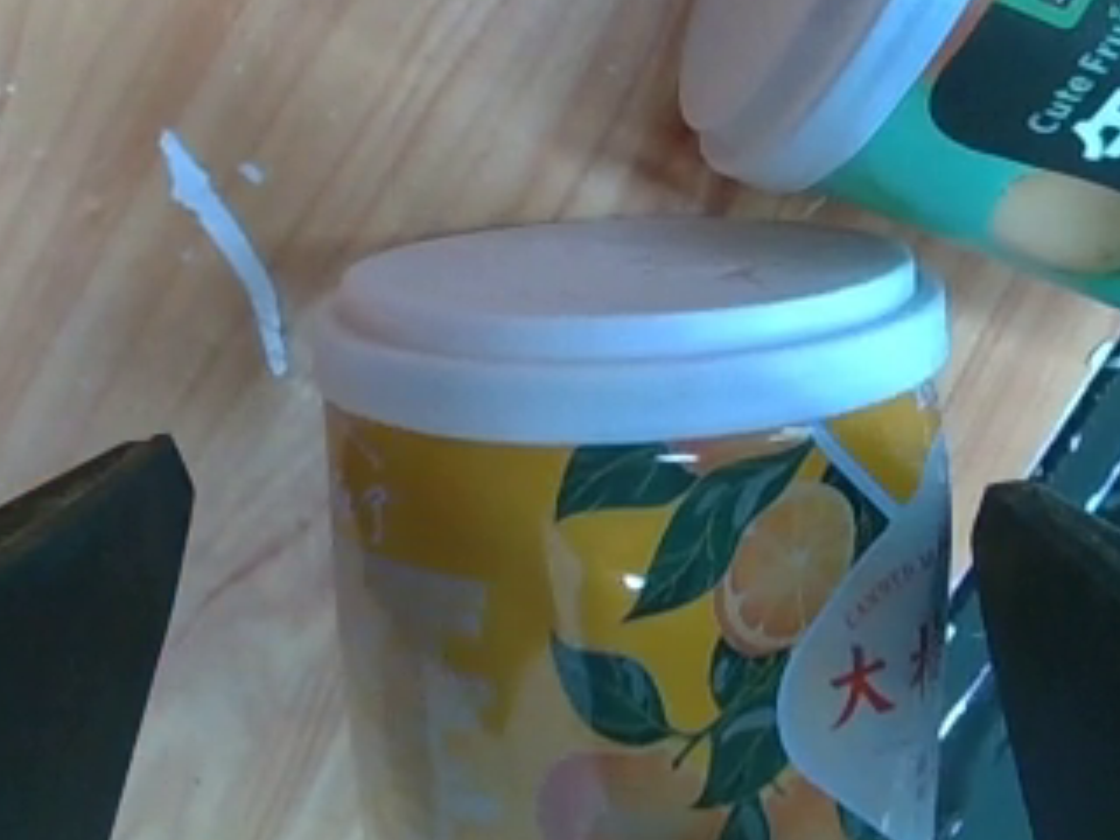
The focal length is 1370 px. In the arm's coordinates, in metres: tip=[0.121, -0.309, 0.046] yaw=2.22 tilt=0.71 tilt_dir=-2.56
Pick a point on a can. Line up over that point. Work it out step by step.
Can: at (642, 463)
Spot straight below the gripper: (574, 490)
Gap right in the picture ≈ 0.004 m
Gap up in the picture ≈ 0.012 m
Picture right, in the arm's axes = (cos(yaw), sin(yaw)) = (cos(2.22), sin(2.22)) = (-0.605, 0.797)
Picture up, in the arm's axes = (-sin(yaw), cos(yaw)) = (-0.797, -0.605)
Move = gap right · picture right + gap up · picture up = 0.004 · (-0.605, 0.797) + 0.012 · (-0.797, -0.605) = (-0.012, -0.004) m
New position = tip + move = (0.121, -0.309) + (-0.012, -0.004) = (0.109, -0.313) m
Distance to move = √((-0.012)² + (-0.004)²) = 0.013 m
Lined up before the move (within 0.02 m)? 0.013 < 0.02, so yes
